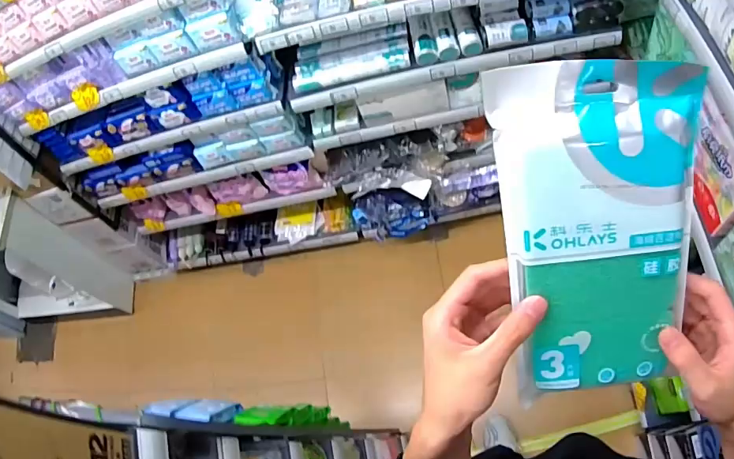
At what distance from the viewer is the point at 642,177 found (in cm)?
27.8

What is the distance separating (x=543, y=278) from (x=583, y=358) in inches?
3.22

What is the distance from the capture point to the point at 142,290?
2.09 m

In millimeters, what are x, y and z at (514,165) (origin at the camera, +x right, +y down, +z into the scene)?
(93, -41, 300)

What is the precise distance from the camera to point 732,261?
0.76 metres

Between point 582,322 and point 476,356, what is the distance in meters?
0.08

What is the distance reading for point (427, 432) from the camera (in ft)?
1.20

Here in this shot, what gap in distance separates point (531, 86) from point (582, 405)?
146.9cm

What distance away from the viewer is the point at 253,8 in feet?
3.34

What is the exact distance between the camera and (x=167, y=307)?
2.05m

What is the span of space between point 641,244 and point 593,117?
0.10m

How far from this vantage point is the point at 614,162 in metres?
0.28

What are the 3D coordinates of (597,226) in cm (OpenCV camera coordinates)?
(15.1, 0.0, 29.8)

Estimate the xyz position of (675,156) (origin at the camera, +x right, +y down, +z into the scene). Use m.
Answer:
(0.198, -0.045, 0.268)

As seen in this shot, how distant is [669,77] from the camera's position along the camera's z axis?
0.25 meters

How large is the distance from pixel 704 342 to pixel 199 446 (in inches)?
25.93

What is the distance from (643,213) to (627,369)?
0.14 metres

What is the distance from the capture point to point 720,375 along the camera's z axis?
29.3cm
